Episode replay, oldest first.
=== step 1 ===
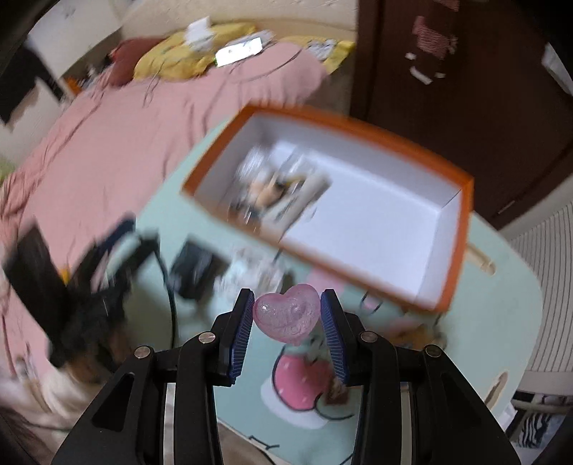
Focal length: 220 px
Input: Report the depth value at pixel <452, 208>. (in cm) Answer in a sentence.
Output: Pixel <452, 208> appears at a camera distance of 16 cm.
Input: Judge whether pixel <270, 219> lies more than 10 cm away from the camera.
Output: yes
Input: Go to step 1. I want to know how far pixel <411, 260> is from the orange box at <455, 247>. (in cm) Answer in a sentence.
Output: The estimated distance from the orange box at <455, 247> to pixel <411, 260> is 5 cm.
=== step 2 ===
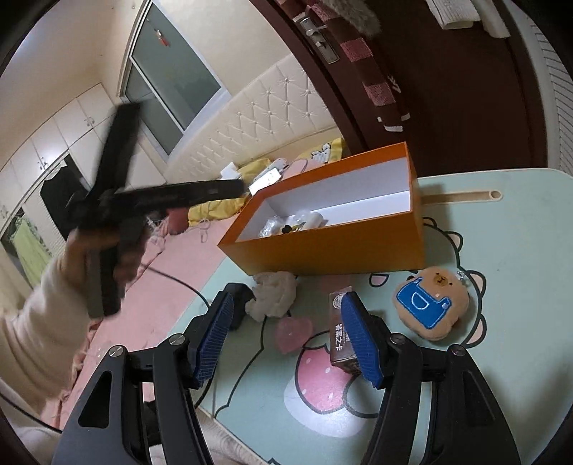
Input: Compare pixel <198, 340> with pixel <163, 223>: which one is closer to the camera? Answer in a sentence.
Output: Between pixel <198, 340> and pixel <163, 223>, the lens is nearest to pixel <198, 340>.
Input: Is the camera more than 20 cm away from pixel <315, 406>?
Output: no
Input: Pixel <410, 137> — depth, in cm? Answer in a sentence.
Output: Along the camera's viewing axis, pixel <410, 137> is 60 cm out.
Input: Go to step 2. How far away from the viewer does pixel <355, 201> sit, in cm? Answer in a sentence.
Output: The z-distance from the camera to pixel <355, 201> is 29 cm.
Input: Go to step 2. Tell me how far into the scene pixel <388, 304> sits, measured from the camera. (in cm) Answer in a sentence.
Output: From where the picture was taken, pixel <388, 304> is about 17 cm away.
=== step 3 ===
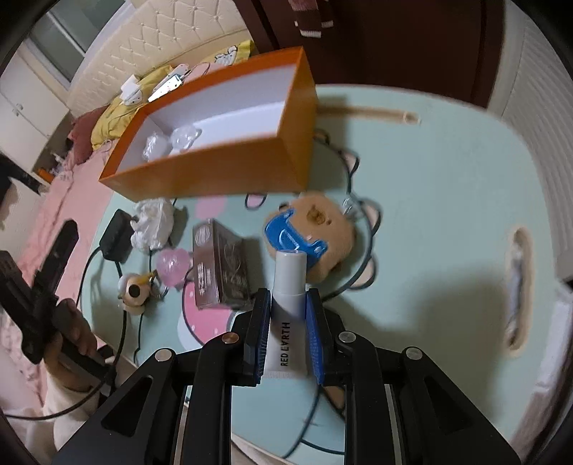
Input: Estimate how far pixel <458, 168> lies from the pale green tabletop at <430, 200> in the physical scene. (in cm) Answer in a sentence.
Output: The vector from the pale green tabletop at <430, 200> to pixel <458, 168> has a length of 5 cm.
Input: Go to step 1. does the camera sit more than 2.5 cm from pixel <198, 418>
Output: yes
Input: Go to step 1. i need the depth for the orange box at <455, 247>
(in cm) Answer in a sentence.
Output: From the lens, the orange box at <455, 247> is about 13 cm away.
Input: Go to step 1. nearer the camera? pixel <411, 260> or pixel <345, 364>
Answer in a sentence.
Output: Between pixel <411, 260> and pixel <345, 364>, the one closer to the camera is pixel <345, 364>.
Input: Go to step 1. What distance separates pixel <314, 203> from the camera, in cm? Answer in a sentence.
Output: The range from the camera to pixel <314, 203> is 22 cm.
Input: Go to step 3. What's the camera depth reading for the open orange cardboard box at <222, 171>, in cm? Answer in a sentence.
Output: The z-distance from the camera to the open orange cardboard box at <222, 171> is 15 cm.
